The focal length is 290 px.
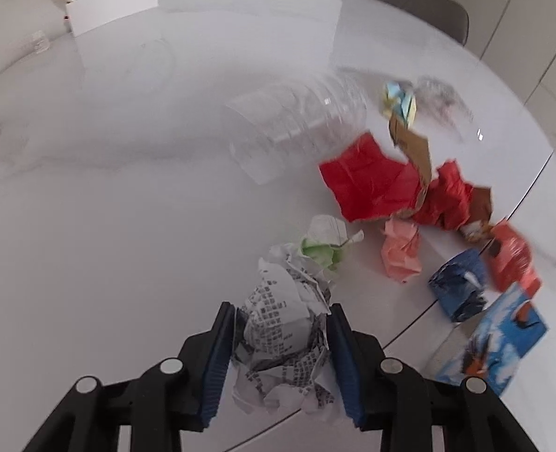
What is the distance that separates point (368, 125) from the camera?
0.271m

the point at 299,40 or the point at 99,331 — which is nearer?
the point at 99,331

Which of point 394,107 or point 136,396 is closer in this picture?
point 136,396

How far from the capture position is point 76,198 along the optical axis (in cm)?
20.2

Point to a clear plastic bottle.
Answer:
(299,127)

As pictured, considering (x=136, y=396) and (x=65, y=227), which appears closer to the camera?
(x=136, y=396)

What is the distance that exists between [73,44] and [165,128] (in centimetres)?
43.5

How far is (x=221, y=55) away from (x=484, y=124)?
1.233 feet

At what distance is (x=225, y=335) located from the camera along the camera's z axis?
0.303 feet

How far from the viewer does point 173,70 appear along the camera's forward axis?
0.995ft

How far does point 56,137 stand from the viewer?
0.239m

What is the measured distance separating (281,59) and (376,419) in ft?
1.236

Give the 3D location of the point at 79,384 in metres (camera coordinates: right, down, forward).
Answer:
(-0.057, 0.044, 0.058)

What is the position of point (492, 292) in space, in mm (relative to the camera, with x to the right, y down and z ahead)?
(182, 53, 189)

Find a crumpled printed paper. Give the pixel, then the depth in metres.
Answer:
(285,347), 0.096 metres

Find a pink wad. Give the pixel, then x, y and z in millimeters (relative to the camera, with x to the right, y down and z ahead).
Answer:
(400, 254), at (81, 18, 178)

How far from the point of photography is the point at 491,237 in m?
0.195

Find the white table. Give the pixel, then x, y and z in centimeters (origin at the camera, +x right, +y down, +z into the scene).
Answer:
(98, 221), at (-13.9, -0.6, 19.3)

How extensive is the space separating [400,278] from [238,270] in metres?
0.110

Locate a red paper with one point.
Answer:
(371, 186)

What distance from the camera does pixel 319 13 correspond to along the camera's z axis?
1.504ft

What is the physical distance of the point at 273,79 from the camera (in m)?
0.298
